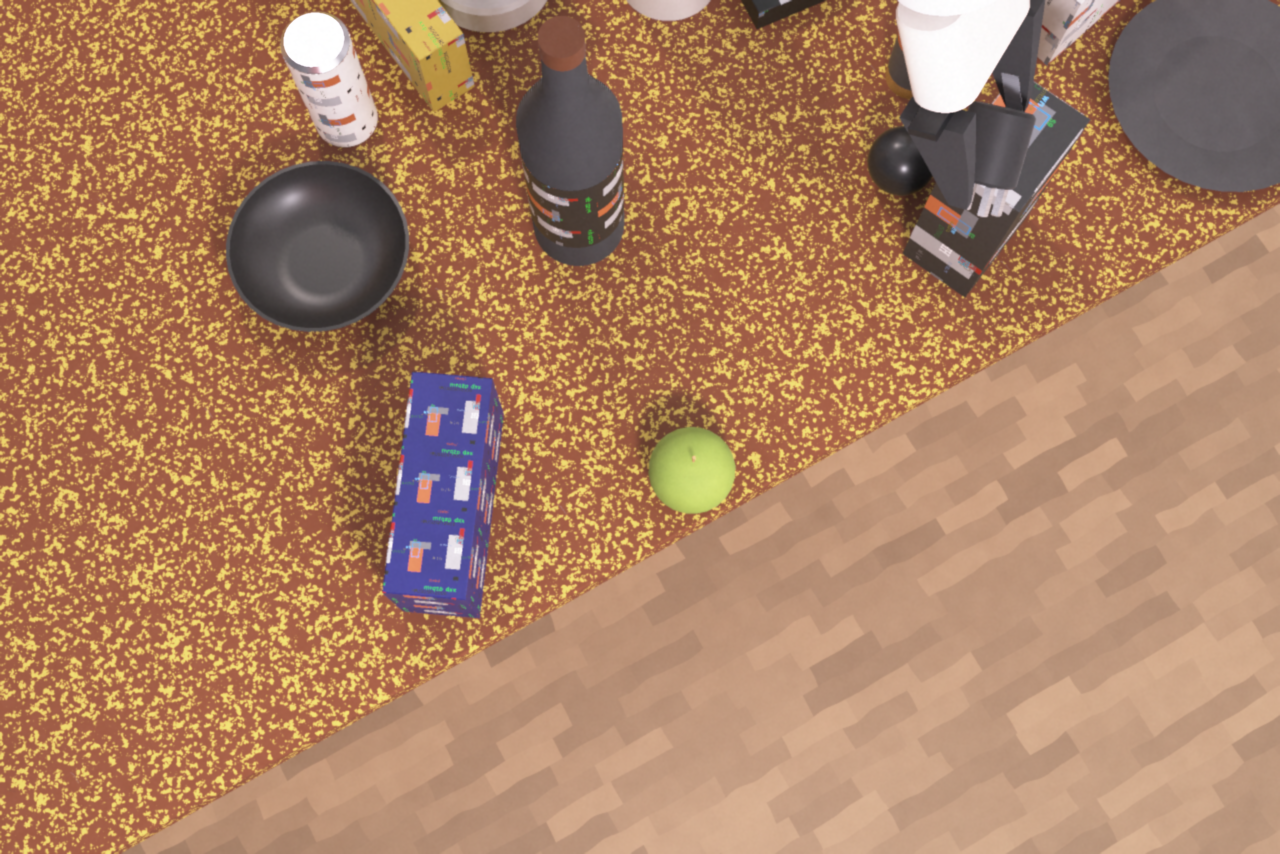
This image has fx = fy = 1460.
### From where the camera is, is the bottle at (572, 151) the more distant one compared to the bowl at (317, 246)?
no

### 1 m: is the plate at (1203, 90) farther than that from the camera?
yes

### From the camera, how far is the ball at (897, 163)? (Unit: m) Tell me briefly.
About 1.17 m.

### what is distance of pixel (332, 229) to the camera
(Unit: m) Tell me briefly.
Estimated at 1.21 m.

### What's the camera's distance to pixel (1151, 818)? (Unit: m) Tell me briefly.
Depth: 1.77 m.

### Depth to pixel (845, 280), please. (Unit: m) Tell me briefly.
1.20 m or so.

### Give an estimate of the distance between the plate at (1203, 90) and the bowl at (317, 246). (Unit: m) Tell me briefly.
Approximately 0.76 m.

